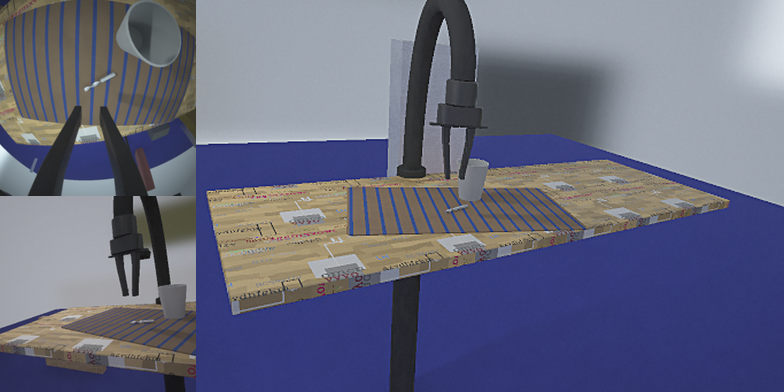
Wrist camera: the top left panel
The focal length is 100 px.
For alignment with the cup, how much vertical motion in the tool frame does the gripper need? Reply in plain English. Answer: The up/down offset of the cup from the tool axis, in the tool frame, is 128 mm up.
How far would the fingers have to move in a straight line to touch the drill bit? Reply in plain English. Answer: Right now, the drill bit is 86 mm from the gripper tips.
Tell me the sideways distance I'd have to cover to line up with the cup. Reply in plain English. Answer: The left-right offset of the cup with respect to the end effector is 108 mm to the right.
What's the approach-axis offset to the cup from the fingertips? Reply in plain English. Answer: The along-axis distance from the fingertips to the cup works out to 49 mm.
